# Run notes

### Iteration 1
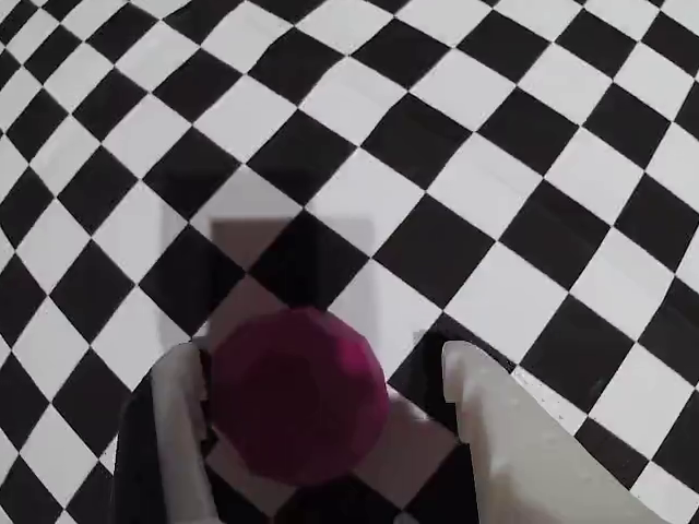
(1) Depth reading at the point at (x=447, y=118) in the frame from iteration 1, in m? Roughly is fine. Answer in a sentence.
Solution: Its depth is about 0.15 m.
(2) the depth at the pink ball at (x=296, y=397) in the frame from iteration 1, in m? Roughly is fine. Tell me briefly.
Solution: 0.10 m, roughly.

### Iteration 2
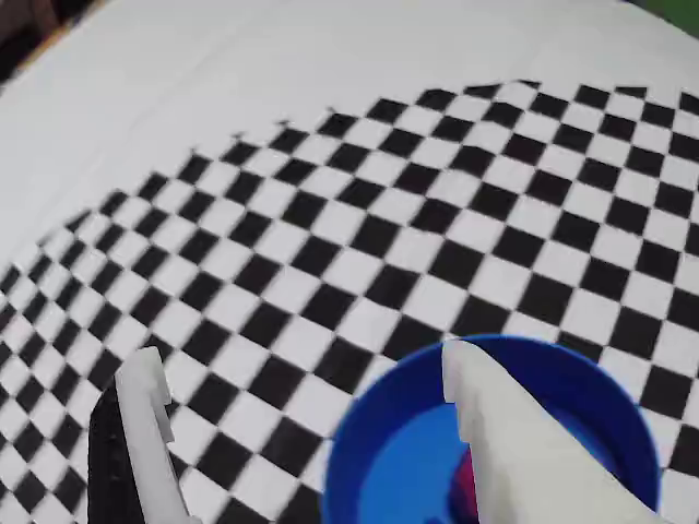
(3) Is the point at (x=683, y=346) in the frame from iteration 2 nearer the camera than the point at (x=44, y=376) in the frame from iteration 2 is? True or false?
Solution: true
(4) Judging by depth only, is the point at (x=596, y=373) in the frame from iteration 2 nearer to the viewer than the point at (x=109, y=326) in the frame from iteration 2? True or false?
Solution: true
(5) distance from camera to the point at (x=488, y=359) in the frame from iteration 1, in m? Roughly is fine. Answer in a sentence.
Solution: Its depth is about 0.11 m.
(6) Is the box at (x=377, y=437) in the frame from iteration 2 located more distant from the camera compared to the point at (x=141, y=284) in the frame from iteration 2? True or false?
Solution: false
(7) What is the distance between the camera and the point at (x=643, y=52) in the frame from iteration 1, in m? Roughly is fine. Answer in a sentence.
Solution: The camera is 0.15 m from the point at (x=643, y=52) in the frame from iteration 1.
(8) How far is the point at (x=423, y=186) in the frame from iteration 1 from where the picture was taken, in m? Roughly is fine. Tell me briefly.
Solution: Roughly 0.14 m from the viewpoint.
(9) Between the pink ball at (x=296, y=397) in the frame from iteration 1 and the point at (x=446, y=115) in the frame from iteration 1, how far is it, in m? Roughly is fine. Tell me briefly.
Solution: approx 0.08 m
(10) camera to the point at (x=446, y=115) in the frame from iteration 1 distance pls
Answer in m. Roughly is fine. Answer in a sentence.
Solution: I'd estimate 0.15 m.
